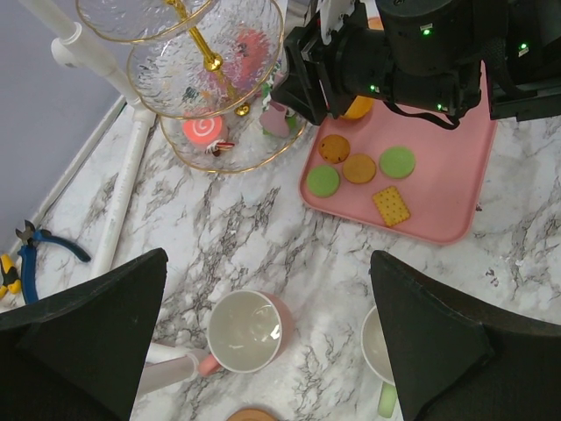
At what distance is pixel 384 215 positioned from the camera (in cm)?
43.7

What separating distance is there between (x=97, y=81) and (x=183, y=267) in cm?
35.0

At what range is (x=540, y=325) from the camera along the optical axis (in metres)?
0.071

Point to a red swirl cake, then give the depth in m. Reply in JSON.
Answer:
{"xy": [203, 129], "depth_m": 0.505}

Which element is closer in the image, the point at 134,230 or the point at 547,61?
the point at 547,61

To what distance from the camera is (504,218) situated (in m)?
0.411

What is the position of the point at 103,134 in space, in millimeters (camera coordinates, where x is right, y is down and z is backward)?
(-314, -140, -597)

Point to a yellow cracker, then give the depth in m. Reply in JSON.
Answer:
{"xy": [391, 205], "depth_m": 0.437}

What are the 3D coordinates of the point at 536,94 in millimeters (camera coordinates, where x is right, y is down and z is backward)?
(173, -82, -232)

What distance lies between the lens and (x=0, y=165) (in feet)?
1.671

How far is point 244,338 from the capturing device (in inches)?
16.32

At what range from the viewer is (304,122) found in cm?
49.4

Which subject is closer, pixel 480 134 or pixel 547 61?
pixel 547 61

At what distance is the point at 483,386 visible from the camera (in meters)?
0.067

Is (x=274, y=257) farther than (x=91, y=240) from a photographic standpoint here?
No

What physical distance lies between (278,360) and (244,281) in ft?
0.357

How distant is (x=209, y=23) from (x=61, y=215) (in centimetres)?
39.5

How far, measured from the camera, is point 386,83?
0.935ft

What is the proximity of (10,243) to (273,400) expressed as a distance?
50.9cm
